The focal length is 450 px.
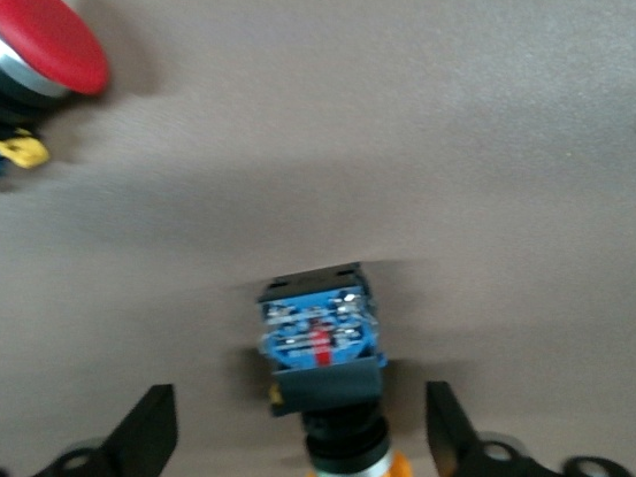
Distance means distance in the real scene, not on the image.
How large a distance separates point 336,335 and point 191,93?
3.75 inches

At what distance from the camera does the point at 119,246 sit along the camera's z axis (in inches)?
6.60

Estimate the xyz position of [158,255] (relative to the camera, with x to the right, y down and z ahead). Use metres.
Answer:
(-0.059, 0.006, 0.167)

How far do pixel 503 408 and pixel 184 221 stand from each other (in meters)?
0.139

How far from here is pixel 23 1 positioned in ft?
0.403

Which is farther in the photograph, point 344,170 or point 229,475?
point 229,475

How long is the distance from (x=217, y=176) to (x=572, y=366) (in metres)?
0.147

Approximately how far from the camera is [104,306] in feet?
0.568

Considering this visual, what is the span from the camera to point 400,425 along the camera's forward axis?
173 millimetres

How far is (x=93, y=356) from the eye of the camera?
178 millimetres

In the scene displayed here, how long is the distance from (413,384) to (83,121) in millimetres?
155

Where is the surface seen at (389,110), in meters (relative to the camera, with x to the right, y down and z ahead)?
(0.024, -0.043, 0.149)

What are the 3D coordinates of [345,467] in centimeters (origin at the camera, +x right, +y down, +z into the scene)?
(0.9, 7.4, 14.4)

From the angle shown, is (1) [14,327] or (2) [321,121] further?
(1) [14,327]

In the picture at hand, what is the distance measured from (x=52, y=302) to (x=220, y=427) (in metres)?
0.082

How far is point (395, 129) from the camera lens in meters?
0.150

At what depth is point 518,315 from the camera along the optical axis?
0.522 ft

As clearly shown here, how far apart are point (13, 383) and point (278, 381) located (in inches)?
4.78

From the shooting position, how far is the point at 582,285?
15.5 centimetres

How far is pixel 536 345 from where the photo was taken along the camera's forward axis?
0.161 m

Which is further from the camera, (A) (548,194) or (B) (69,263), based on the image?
(B) (69,263)
